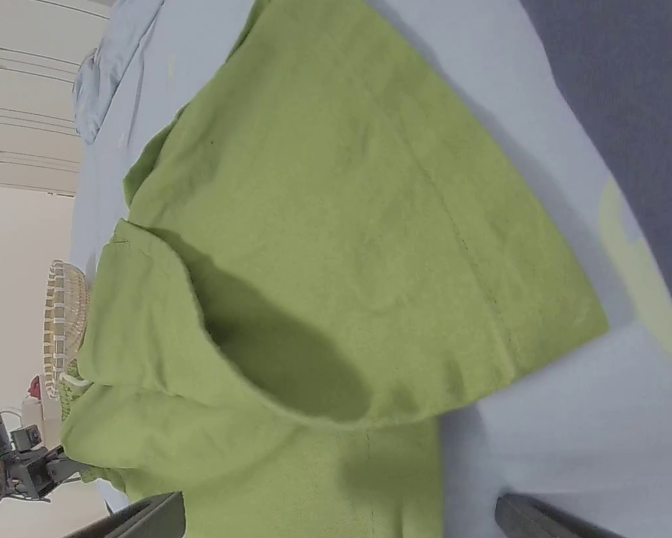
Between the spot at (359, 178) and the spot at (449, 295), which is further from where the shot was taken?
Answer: spot at (359, 178)
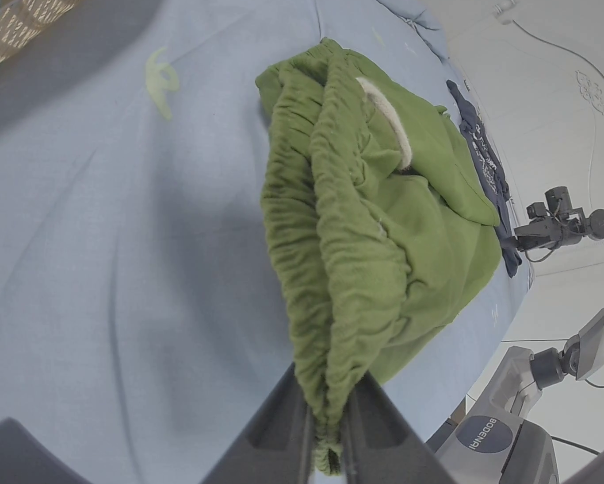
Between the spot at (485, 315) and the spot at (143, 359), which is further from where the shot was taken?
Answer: spot at (485, 315)
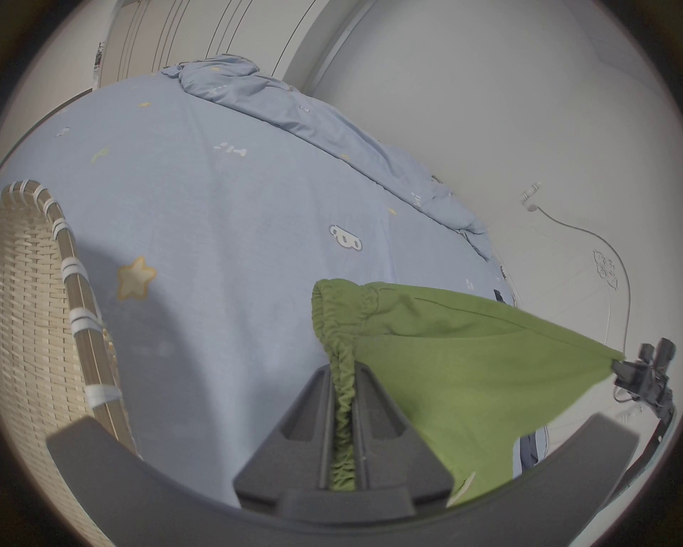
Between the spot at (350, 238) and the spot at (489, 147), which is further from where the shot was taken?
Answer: spot at (489, 147)
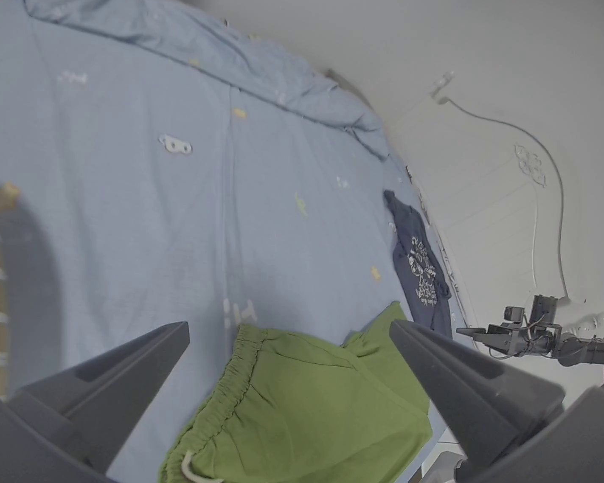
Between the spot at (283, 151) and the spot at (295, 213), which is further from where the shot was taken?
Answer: spot at (283, 151)
